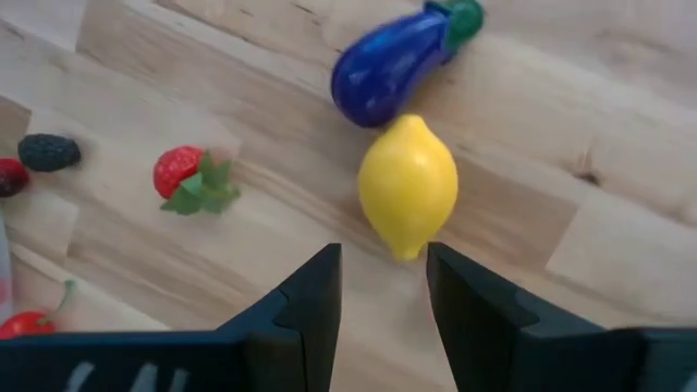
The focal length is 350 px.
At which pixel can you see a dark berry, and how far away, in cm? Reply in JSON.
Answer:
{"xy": [49, 150], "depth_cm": 20.0}

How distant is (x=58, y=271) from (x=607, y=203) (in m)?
0.321

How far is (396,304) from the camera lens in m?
0.189

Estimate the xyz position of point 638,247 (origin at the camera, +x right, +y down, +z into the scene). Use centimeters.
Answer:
(13.4, 2.4, 16.5)

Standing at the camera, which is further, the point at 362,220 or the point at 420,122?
the point at 362,220

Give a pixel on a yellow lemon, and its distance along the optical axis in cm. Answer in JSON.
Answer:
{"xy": [408, 201], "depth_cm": 14.7}

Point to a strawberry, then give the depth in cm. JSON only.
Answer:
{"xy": [191, 174], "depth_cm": 17.6}

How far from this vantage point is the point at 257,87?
7.43 inches

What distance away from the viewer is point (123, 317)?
22.2cm

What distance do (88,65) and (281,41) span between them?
4.73 inches

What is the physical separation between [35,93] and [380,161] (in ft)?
0.727

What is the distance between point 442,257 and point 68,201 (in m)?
0.240

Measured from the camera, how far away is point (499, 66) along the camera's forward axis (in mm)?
167

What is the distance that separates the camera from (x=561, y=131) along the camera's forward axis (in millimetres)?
165

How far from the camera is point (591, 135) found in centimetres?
16.3

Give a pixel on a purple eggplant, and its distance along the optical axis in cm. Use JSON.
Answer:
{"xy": [392, 68], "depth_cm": 15.0}

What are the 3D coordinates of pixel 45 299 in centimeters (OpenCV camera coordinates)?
(-20.5, 6.8, 23.2)

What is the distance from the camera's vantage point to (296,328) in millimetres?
58

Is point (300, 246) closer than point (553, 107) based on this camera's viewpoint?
No

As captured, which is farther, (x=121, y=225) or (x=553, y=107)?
(x=121, y=225)

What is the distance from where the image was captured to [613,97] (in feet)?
0.523
